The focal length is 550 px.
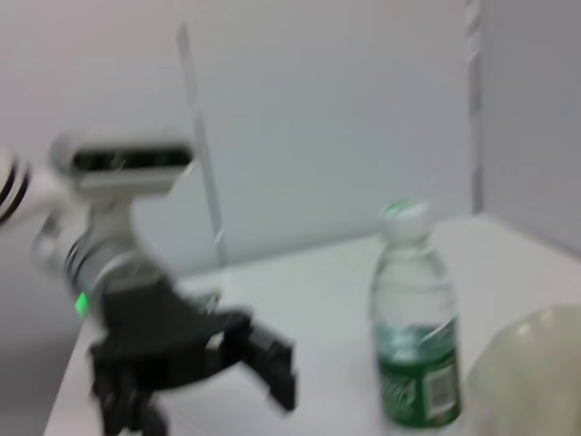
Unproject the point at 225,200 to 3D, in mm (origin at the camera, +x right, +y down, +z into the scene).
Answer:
(-104, -28, 801)

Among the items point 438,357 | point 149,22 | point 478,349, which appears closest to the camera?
point 438,357

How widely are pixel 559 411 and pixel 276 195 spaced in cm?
49.4

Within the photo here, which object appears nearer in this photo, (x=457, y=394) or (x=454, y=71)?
(x=457, y=394)

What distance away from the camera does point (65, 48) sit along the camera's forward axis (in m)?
0.698

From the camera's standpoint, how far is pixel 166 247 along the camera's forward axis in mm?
806

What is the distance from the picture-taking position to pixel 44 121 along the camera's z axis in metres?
0.722

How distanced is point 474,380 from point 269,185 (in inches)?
18.80

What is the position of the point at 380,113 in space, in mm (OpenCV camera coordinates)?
(121, -153, 792)

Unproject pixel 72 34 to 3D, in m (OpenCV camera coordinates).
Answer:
(-0.280, -0.231, 0.694)

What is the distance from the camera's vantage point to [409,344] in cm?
35.6

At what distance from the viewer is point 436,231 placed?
811 millimetres

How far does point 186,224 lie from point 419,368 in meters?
0.513

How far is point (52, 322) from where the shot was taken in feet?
2.568

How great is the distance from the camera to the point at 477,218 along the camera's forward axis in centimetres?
83.3

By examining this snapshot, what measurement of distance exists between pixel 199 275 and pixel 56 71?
0.329 m

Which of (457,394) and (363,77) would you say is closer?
(457,394)

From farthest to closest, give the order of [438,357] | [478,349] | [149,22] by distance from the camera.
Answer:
[149,22] → [478,349] → [438,357]

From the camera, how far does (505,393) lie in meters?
0.383

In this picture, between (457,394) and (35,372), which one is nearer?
(457,394)

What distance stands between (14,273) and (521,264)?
65.8 centimetres

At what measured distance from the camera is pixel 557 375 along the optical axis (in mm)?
425

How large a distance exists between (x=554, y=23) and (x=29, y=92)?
63.5 centimetres
